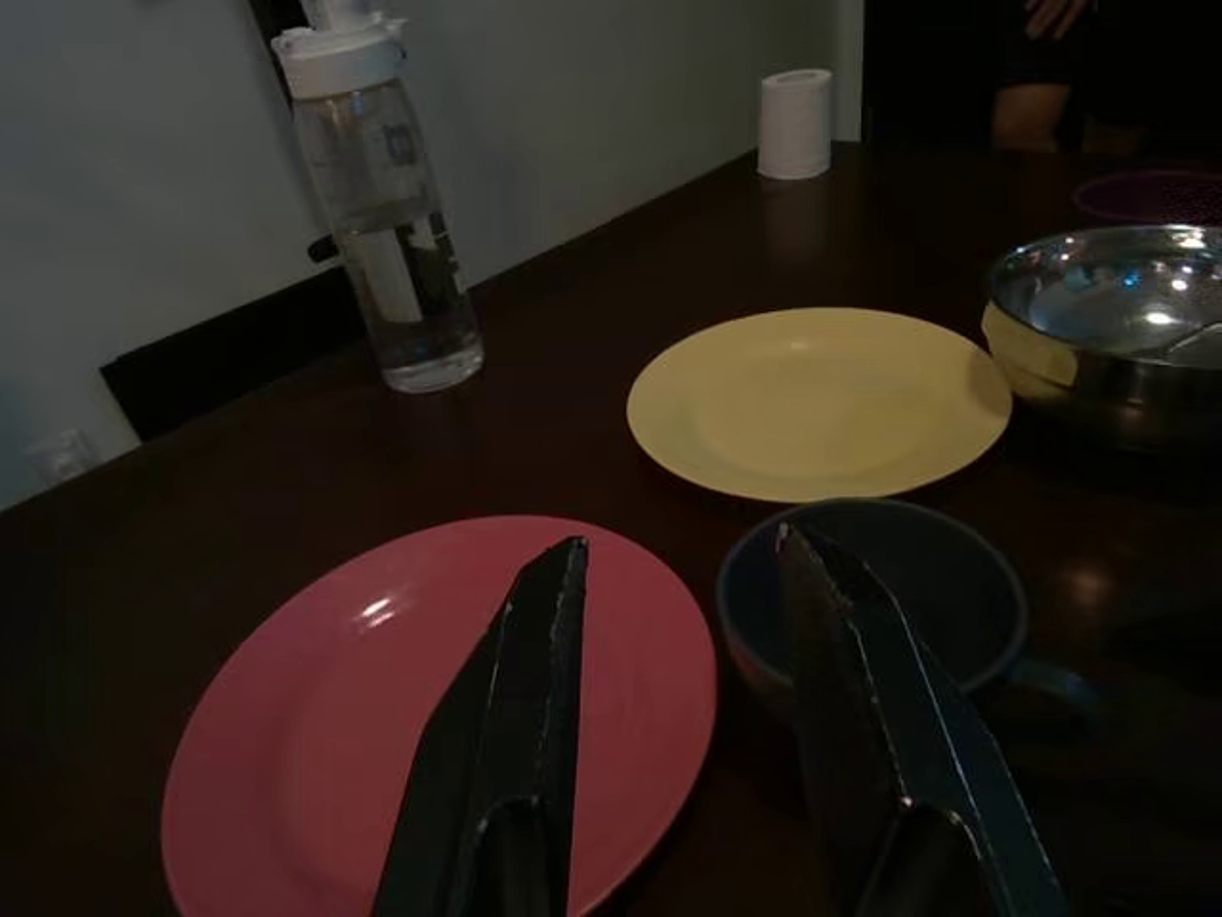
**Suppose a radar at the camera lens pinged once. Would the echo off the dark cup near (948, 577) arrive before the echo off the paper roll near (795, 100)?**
yes

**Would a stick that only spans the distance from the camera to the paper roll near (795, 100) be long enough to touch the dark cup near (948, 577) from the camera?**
yes

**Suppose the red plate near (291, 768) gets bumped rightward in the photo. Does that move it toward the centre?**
yes

